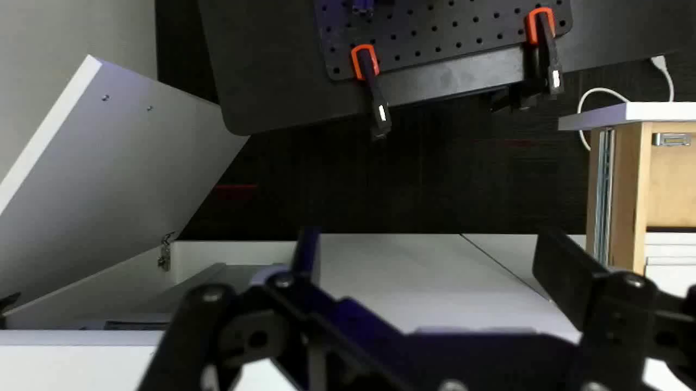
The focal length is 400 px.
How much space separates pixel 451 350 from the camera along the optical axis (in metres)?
0.088

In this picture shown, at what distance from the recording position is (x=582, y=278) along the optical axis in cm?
12.8

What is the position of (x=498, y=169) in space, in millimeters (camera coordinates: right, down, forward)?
(457, -85, 1232)

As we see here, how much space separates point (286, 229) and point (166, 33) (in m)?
0.739

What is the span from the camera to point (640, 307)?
0.097 meters

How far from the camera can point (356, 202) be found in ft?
4.154

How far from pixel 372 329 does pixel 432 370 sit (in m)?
0.018

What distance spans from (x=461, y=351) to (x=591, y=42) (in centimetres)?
53.4

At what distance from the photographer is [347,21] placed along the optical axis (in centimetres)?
49.4

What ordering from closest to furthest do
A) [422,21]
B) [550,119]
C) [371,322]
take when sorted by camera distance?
[371,322] < [422,21] < [550,119]

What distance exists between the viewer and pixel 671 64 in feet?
3.930

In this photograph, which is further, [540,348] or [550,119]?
[550,119]

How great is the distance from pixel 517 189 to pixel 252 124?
96.9 centimetres

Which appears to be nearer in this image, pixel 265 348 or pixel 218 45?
pixel 265 348

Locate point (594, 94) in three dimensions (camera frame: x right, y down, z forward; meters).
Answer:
(0.739, -0.313, 1.211)

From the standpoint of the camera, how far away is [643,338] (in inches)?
3.38

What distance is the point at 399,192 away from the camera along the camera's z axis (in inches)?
49.25

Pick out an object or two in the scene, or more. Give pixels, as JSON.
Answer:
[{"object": "swung-out cabinet door", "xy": [120, 163]}]
